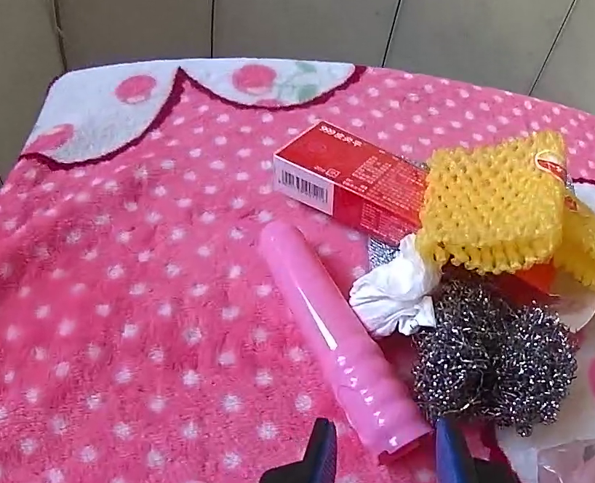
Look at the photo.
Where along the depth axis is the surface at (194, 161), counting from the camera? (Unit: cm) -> roughly 24.5 centimetres
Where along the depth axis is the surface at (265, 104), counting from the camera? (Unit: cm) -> roughly 28.1 centimetres
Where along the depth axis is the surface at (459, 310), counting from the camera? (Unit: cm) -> roughly 15.1 centimetres
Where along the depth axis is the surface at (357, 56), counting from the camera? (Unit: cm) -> roughly 98.0 centimetres
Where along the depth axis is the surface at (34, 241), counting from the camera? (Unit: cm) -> roughly 19.5 centimetres
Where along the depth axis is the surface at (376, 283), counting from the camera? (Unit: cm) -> roughly 16.3 centimetres
